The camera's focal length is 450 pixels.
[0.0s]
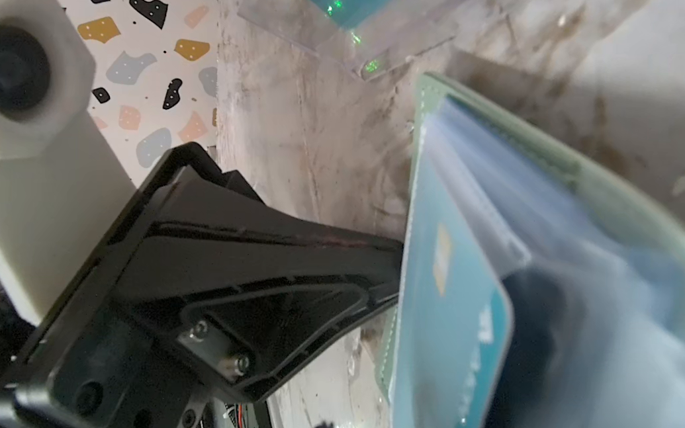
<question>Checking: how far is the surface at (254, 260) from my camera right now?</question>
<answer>Approximately 13.1 cm.</answer>
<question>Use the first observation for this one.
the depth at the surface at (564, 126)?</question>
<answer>Approximately 8.0 cm.</answer>
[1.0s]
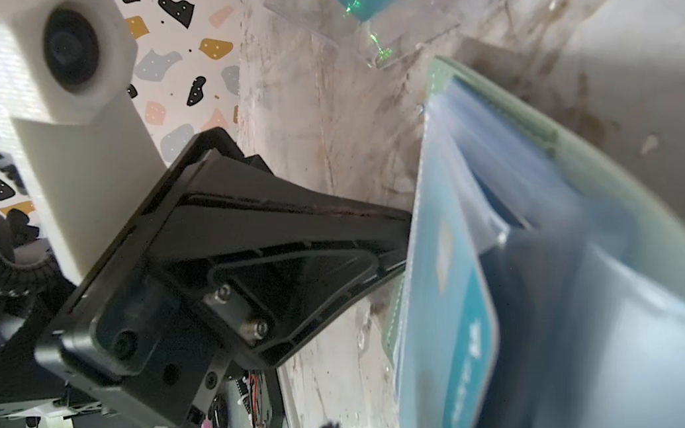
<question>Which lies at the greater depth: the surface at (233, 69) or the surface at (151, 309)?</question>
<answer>The surface at (233, 69).</answer>
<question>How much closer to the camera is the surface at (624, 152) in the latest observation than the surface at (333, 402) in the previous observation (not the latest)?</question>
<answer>14.2 cm.</answer>
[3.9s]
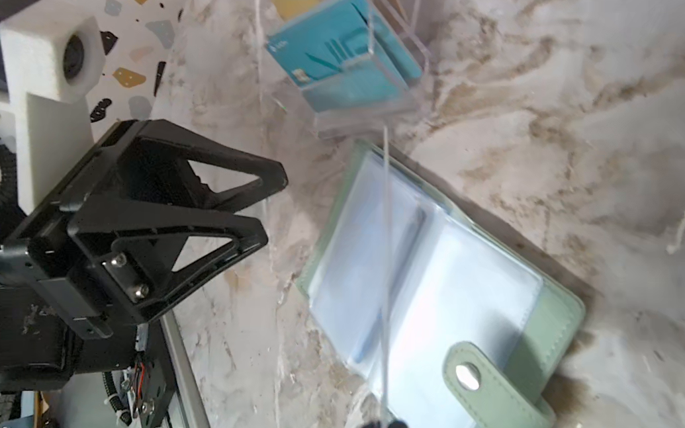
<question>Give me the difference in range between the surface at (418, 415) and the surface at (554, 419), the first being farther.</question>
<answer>Approximately 4.9 cm.</answer>
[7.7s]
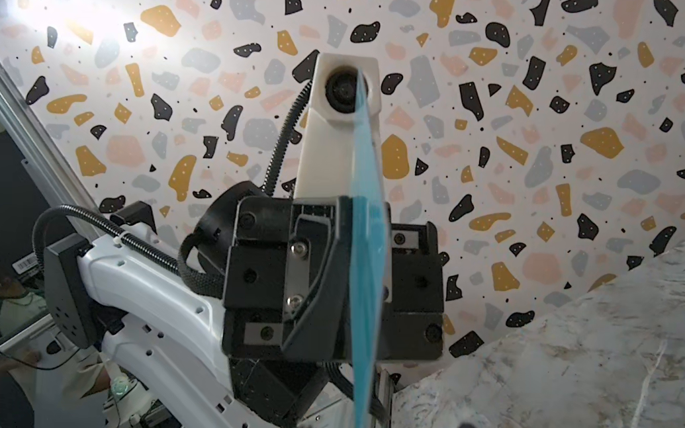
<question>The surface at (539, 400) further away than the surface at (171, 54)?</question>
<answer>No.</answer>
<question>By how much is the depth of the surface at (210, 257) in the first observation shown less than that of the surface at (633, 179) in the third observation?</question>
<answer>2.0 cm.</answer>
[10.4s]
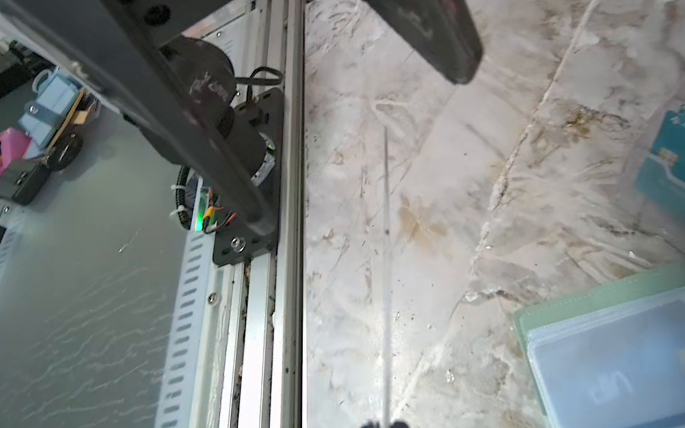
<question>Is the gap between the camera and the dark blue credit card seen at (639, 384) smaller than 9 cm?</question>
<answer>No.</answer>
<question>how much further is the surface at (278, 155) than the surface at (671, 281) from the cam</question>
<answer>Approximately 22.0 cm.</answer>
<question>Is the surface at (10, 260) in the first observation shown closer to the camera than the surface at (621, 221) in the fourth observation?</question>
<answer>Yes.</answer>
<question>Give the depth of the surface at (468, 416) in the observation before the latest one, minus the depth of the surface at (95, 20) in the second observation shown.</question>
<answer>44.2 cm.</answer>
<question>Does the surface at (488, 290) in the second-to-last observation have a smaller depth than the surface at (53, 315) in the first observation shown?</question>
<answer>No.</answer>
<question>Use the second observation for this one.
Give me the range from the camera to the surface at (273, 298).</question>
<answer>Approximately 16.7 cm.</answer>
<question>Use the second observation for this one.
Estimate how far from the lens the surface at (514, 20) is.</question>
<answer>Approximately 10.0 cm.</answer>
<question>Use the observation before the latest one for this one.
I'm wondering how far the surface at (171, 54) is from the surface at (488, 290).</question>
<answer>Approximately 62.6 cm.</answer>
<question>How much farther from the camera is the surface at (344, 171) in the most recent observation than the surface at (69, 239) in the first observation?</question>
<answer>27.6 cm.</answer>
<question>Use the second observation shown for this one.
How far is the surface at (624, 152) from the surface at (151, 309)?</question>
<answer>Approximately 13.3 cm.</answer>
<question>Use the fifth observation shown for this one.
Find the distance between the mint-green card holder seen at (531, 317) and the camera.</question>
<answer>Approximately 27.4 cm.</answer>
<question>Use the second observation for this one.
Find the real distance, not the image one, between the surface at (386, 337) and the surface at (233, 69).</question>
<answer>Approximately 53.1 cm.</answer>
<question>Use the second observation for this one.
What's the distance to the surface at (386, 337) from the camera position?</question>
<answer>Approximately 17.2 cm.</answer>
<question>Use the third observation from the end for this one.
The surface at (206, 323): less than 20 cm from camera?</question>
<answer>No.</answer>
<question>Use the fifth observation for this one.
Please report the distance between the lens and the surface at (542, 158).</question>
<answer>Approximately 32.2 cm.</answer>
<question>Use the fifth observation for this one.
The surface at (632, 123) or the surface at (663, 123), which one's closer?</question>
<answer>The surface at (663, 123).</answer>
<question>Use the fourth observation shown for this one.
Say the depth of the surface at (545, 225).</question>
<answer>Approximately 68.7 cm.</answer>
